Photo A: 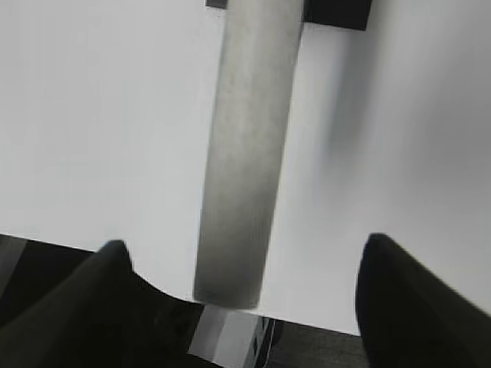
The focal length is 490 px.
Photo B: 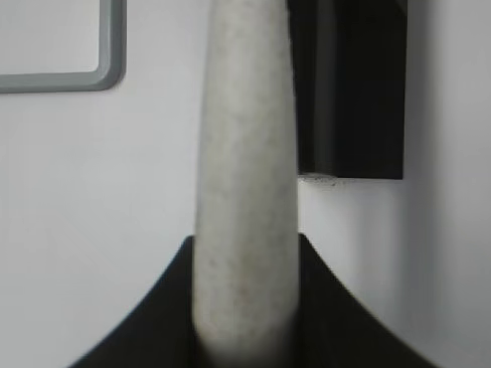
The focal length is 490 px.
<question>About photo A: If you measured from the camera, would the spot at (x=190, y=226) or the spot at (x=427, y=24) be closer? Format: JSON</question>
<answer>{"result": "spot at (x=427, y=24)"}</answer>
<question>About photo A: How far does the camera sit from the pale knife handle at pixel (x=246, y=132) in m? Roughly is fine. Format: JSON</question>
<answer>{"result_m": 0.12}</answer>
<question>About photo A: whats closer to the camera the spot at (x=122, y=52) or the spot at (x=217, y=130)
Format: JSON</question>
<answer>{"result": "spot at (x=217, y=130)"}</answer>
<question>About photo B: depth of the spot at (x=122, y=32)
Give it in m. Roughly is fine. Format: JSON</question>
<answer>{"result_m": 0.26}</answer>
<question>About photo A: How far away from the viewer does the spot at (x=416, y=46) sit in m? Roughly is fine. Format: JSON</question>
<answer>{"result_m": 0.24}</answer>
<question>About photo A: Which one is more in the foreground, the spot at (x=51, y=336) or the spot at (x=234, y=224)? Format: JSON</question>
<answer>{"result": "spot at (x=51, y=336)"}</answer>
